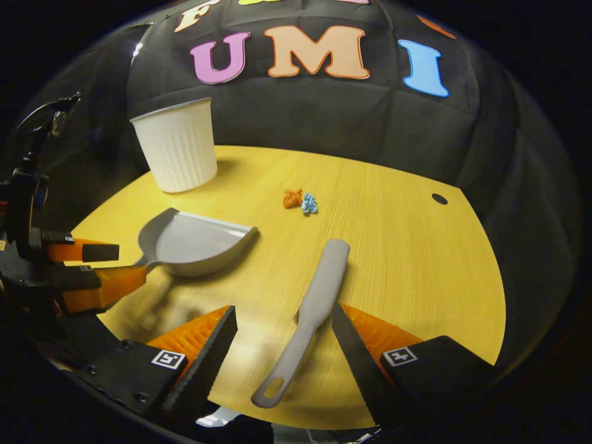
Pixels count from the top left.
Can you see a desk?
Answer: yes
Which is closer: the spot at pixel column 383, row 170, the bin? Reply in plain English. Not visible? Then just say skip.
Answer: I'd say the bin.
Determine whether the spot at pixel column 189, row 153 or the spot at pixel column 366, row 267 is closer to the camera. Reply in plain English.
Answer: The nearer one is the spot at pixel column 366, row 267.
